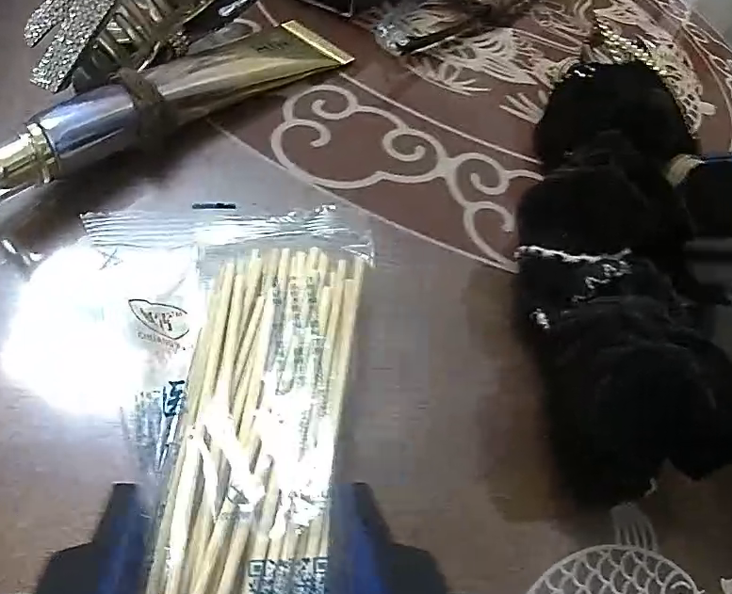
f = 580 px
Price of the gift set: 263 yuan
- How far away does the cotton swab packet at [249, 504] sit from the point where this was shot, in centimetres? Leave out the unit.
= 10.7
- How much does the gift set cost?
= 263 yuan
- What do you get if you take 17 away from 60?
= 43
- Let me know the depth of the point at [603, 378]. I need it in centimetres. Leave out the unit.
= 12.1
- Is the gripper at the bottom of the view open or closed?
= The gripper is open, with its two jaws spread apart.
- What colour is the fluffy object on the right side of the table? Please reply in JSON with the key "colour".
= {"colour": "black"}
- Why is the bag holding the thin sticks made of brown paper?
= The bag isn't brown paper; it's clear, shiny plastic.
